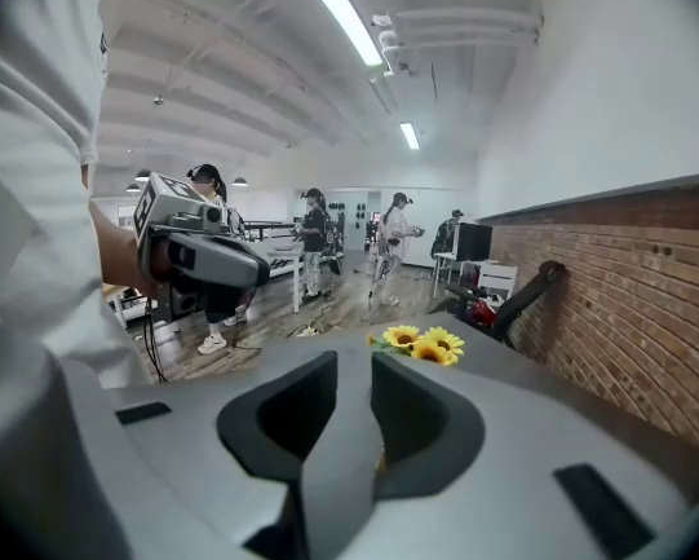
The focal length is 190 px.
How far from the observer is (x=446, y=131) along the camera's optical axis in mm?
2936

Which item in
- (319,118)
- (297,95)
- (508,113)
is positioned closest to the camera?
(508,113)

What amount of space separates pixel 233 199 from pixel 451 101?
595.4 centimetres

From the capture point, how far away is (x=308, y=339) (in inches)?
26.04

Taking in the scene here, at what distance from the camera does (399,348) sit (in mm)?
411

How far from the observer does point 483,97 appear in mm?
1675

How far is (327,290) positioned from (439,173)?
3.90 metres

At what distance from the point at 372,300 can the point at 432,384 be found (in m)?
2.90

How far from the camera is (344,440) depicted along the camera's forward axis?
0.33 metres

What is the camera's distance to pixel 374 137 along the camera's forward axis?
13.758 feet

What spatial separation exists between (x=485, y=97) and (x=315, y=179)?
4436mm

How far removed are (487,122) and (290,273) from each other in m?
4.78

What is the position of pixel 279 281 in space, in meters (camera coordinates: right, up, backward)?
(-1.318, -0.038, -3.588)

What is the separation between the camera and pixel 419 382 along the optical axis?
0.08m

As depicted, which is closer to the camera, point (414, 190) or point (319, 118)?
point (319, 118)

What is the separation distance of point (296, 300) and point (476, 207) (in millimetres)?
4259

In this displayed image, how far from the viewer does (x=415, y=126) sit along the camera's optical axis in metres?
2.96

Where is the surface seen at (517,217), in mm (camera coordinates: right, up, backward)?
(1998, 691, -1797)

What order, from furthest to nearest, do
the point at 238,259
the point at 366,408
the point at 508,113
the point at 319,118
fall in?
1. the point at 319,118
2. the point at 508,113
3. the point at 366,408
4. the point at 238,259

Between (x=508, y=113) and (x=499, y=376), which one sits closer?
(x=499, y=376)

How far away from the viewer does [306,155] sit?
486.6 centimetres

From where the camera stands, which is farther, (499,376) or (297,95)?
(297,95)

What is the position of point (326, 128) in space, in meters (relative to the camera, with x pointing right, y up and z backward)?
(-0.613, 3.779, -4.046)
